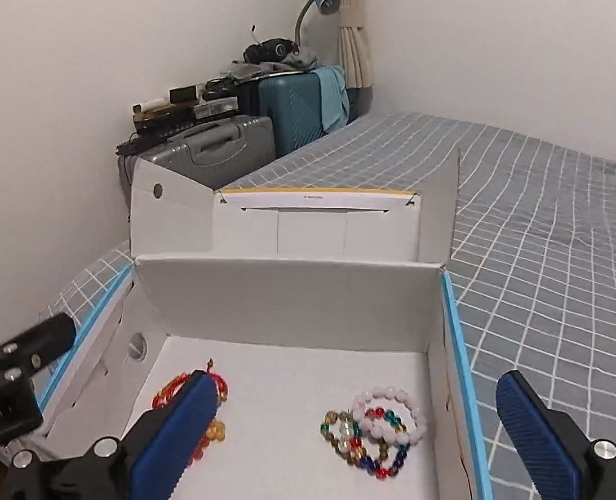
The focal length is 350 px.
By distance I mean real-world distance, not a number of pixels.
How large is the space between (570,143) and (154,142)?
1326 mm

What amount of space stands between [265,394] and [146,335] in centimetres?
16.4

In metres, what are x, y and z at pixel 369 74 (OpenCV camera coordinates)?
(0.214, -0.689, 1.215)

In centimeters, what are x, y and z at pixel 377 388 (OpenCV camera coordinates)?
(6.7, 13.9, 32.3)

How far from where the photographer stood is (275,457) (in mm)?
278

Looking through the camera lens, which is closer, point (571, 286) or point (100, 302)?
point (100, 302)

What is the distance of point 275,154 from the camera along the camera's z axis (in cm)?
109.6

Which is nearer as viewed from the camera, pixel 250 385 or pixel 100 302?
pixel 100 302

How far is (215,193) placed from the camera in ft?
1.94

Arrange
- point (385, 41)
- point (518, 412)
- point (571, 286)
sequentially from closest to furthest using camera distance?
1. point (518, 412)
2. point (571, 286)
3. point (385, 41)

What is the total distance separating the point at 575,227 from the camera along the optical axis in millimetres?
606

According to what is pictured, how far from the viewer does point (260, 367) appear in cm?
37.3

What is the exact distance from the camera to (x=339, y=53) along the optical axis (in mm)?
1193

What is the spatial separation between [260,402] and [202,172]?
71.0 centimetres

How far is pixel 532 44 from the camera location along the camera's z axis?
0.85m

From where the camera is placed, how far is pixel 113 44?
78.0cm

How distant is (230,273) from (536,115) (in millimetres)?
1173

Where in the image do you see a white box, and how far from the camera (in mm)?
(295, 296), 352 mm
